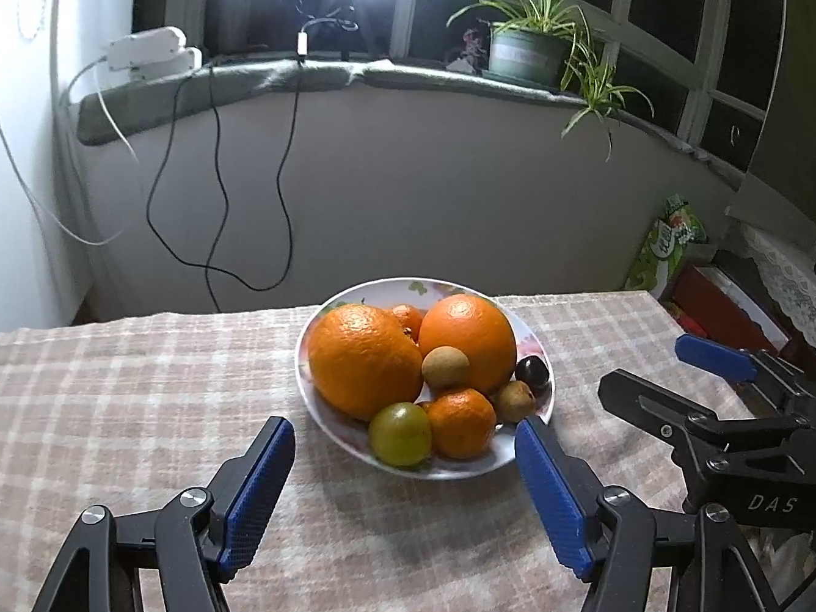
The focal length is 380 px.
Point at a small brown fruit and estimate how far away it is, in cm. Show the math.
Position in the image: (444, 366)
Edge pixels: (422, 374), (469, 362)
Size in pixels = √((469 − 422)² + (374 − 362)²) = 49 px
True size ≈ 2.8 cm
Depth = focal length × true size / size in pixels = 380 × 2.8 / 49 = 21.7 cm
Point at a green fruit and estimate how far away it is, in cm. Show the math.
Position in the image: (400, 433)
Edge pixels: (397, 403), (402, 468)
Size in pixels = √((402 − 397)² + (468 − 403)²) = 65 px
True size ≈ 3.4 cm
Depth = focal length × true size / size in pixels = 380 × 3.4 / 65 = 19.9 cm
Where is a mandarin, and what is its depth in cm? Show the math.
Position in the image: (462, 424)
Edge pixels: (430, 430), (496, 419)
Size in pixels = √((496 − 430)² + (430 − 419)²) = 67 px
True size ≈ 3.6 cm
Depth = focal length × true size / size in pixels = 380 × 3.6 / 67 = 20.4 cm
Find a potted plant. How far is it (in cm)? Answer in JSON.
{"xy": [526, 48], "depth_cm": 49.0}
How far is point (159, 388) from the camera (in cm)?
23.5
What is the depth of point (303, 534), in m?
0.182
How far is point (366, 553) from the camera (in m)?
0.178
